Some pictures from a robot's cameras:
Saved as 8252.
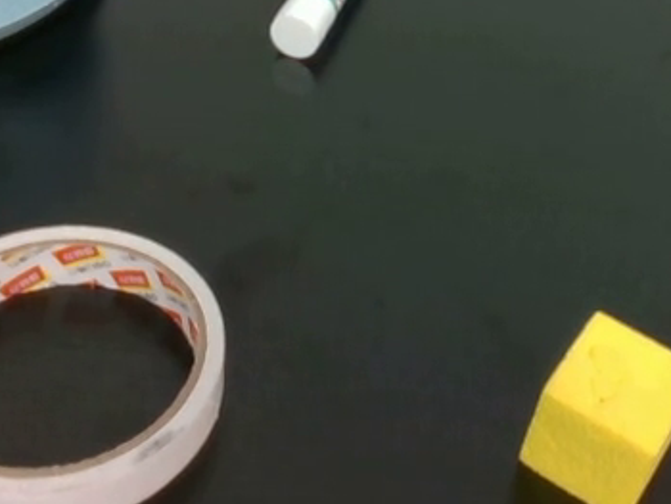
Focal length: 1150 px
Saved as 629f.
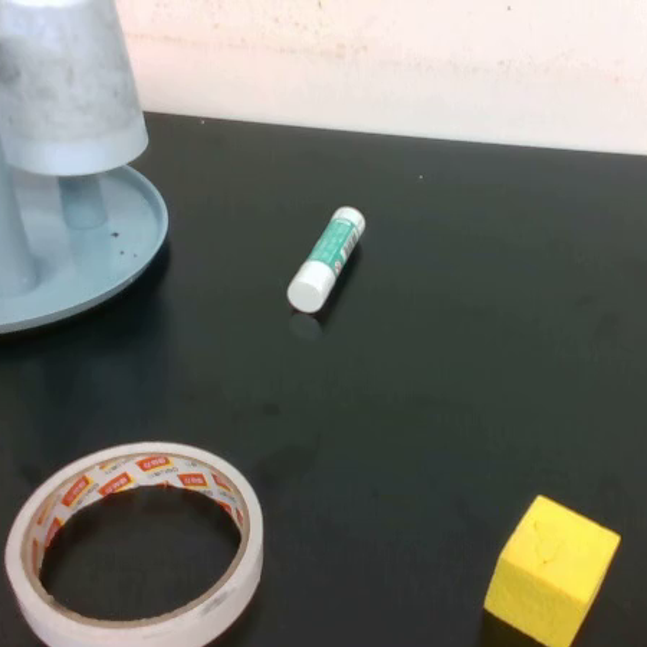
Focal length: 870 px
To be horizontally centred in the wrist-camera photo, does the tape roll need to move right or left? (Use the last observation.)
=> right
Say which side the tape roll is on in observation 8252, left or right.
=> left
